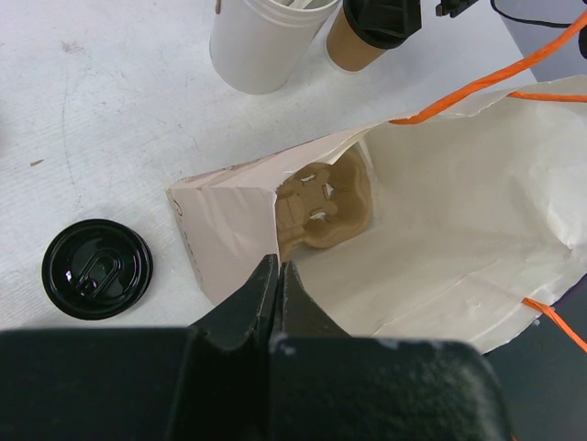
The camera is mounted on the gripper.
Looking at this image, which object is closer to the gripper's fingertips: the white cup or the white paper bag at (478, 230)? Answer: The white paper bag
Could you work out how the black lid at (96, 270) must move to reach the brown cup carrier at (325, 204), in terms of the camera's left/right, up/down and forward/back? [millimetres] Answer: 218 millimetres to the right, 65 millimetres up, 73 millimetres forward
